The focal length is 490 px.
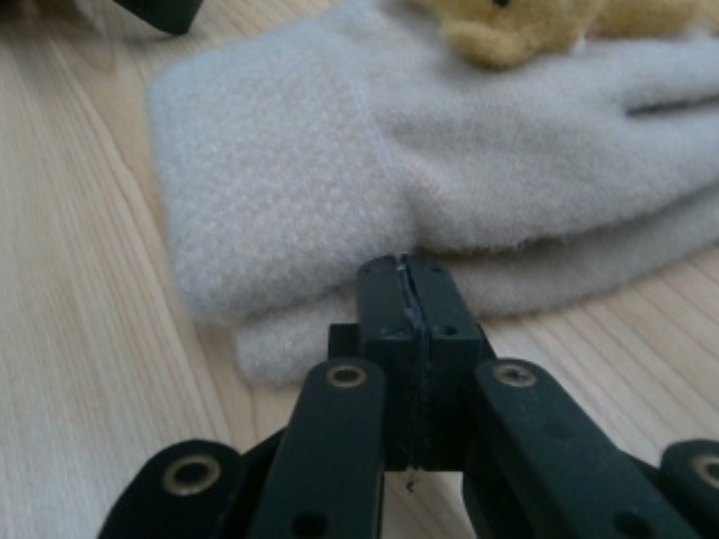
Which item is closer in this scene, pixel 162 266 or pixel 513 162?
pixel 513 162

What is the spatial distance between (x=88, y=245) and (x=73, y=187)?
29mm

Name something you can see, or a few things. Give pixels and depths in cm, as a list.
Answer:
- gloves (331, 144): 11.5 cm

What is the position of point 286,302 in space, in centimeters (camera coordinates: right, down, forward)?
(-1.5, 0.7, 9.9)

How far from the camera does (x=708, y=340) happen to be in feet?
0.36

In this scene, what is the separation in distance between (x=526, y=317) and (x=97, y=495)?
10.7cm

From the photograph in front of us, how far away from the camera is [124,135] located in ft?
0.57

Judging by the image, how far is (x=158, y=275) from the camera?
13.9 centimetres

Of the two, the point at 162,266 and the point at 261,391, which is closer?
the point at 261,391

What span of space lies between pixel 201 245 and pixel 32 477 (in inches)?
2.65

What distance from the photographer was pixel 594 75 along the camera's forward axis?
125mm

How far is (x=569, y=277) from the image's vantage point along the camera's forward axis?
12.3 centimetres

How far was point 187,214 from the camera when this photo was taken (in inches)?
4.42

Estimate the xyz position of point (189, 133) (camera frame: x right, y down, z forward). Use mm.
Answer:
(-42, -34, 121)

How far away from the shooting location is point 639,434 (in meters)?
0.10

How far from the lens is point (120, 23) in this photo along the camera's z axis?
217 millimetres

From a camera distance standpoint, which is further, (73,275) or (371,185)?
(73,275)

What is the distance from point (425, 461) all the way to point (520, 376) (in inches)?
0.84
